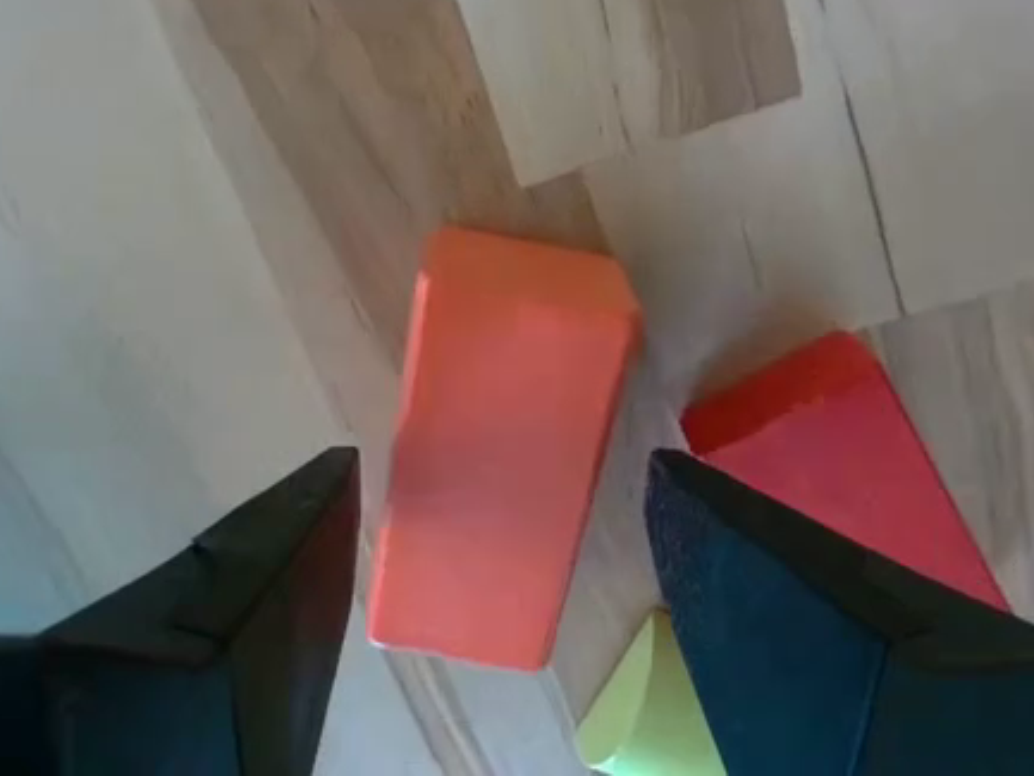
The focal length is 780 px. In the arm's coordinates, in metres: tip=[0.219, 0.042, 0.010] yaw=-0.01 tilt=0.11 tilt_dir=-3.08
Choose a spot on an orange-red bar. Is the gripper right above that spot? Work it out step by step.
Orange-red bar: pixel (500, 478)
Where the gripper would land: (518, 488)
Error right in the picture ~ -0.003 m
Error up in the picture ~ 0.003 m
Picture right, in the arm's axes = (cos(yaw), sin(yaw)) = (cos(-0.01), sin(-0.01)) = (1.000, -0.010)
Picture up, in the arm's axes = (-sin(yaw), cos(yaw)) = (0.010, 1.000)
Move = error right * picture right + error up * picture up = -0.003 * (1.000, -0.010) + 0.003 * (0.010, 1.000) = (-0.003, 0.003) m
Goal = tip + move = (0.219, 0.042) + (-0.003, 0.003) = (0.216, 0.045) m
Length of the move = sqrt((-0.003)**2 + 0.003**2) = 0.004 m
Lined up (within 0.02 m)? 0.004 < 0.02, so yes
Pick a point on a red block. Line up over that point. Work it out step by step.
Red block: pixel (844, 471)
Where the gripper would land: (518, 488)
Error right in the picture ~ 0.050 m
Error up in the picture ~ -0.003 m
Picture right, in the arm's axes = (cos(yaw), sin(yaw)) = (cos(-0.01), sin(-0.01)) = (1.000, -0.010)
Picture up, in the arm's axes = (-sin(yaw), cos(yaw)) = (0.010, 1.000)
Move = error right * picture right + error up * picture up = 0.050 * (1.000, -0.010) + (-0.003) * (0.010, 1.000) = (0.050, -0.004) m
Goal = tip + move = (0.219, 0.042) + (0.050, -0.004) = (0.269, 0.038) m
Length of the move = sqrt(0.050**2 + (-0.004)**2) = 0.050 m
Lined up to begin with (within 0.02 m)? 0.050 >= 0.02, so no
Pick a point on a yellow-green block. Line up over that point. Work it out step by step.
Yellow-green block: pixel (655, 707)
Where the gripper would land: (518, 488)
Error right in the picture ~ 0.027 m
Error up in the picture ~ -0.055 m
Picture right, in the arm's axes = (cos(yaw), sin(yaw)) = (cos(-0.01), sin(-0.01)) = (1.000, -0.010)
Picture up, in the arm's axes = (-sin(yaw), cos(yaw)) = (0.010, 1.000)
Move = error right * picture right + error up * picture up = 0.027 * (1.000, -0.010) + (-0.055) * (0.010, 1.000) = (0.026, -0.055) m
Goal = tip + move = (0.219, 0.042) + (0.026, -0.055) = (0.245, -0.013) m
Length of the move = sqrt(0.026**2 + (-0.055)**2) = 0.061 m
Lined up to begin with (within 0.02 m)? 0.061 >= 0.02, so no
